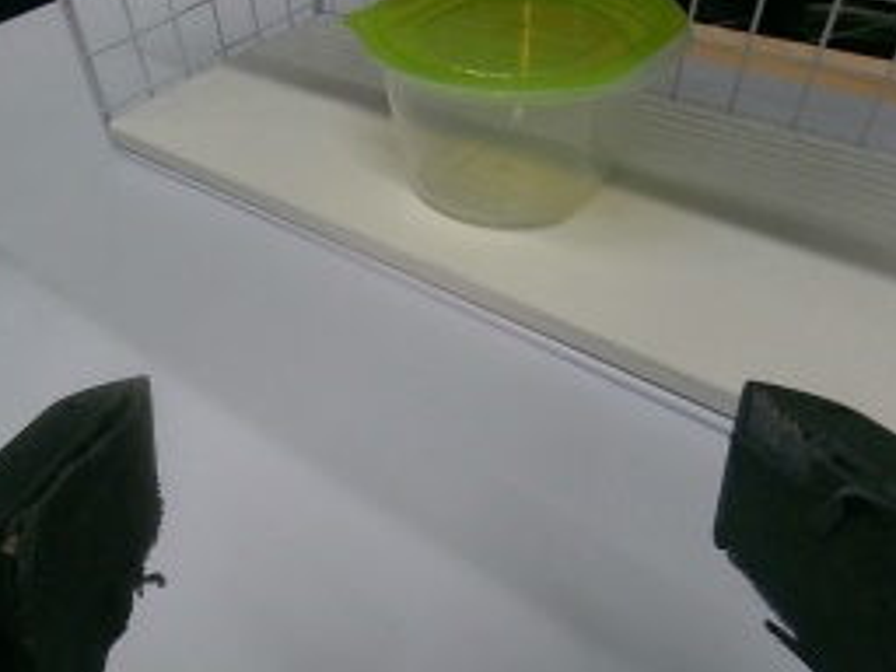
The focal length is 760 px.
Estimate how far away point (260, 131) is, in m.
0.345
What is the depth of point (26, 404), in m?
0.257
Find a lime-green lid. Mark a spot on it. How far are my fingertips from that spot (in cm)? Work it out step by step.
Where the fingertips would meet: at (422, 450), depth ≈ 11.2 cm
Lime-green lid: at (484, 33), depth ≈ 26.2 cm
Ahead = object depth - fingertip depth = 26.2 - 11.2 = 15.0 cm
Right of the fingertips ≈ 3.4 cm
Down from the fingertips ≈ -13.3 cm
Straight-line distance = sqrt(ahead^2 + right^2 + down^2) = sqrt(15.0^2 + 3.4^2 + (-13.3)^2) = 20.3 cm
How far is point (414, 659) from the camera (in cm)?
18.6
